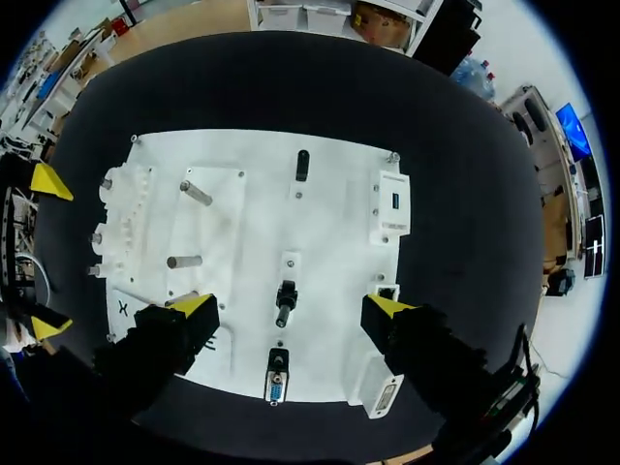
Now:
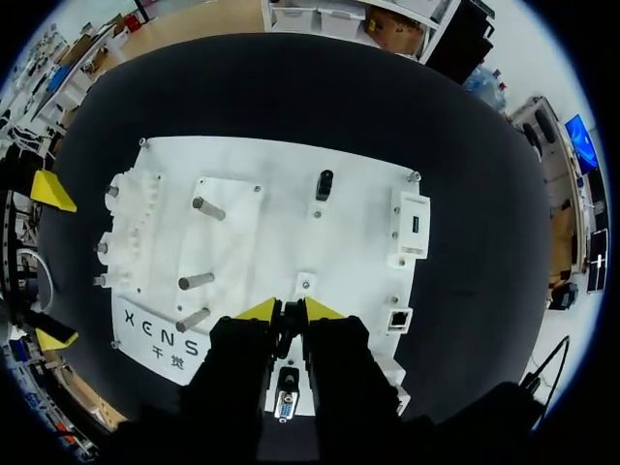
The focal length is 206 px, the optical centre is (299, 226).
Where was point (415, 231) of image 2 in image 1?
[395, 207]
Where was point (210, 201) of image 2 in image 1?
[197, 186]
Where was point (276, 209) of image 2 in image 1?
[260, 192]
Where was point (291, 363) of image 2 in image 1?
[280, 345]
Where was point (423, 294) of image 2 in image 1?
[411, 271]
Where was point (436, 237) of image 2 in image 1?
[419, 216]
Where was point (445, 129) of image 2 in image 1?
[425, 114]
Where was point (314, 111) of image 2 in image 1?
[295, 102]
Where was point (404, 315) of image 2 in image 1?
[391, 291]
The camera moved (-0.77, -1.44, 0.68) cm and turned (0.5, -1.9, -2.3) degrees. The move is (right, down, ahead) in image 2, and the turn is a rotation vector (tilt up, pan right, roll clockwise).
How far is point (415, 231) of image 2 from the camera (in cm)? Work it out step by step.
Same point in image 1: (395, 207)
Lens distortion: too large to triangulate
Estimated depth ≈ 14.0 cm
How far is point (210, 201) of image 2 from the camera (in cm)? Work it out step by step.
Same point in image 1: (197, 186)
Lens distortion: too large to triangulate
Estimated depth ≈ 15.7 cm
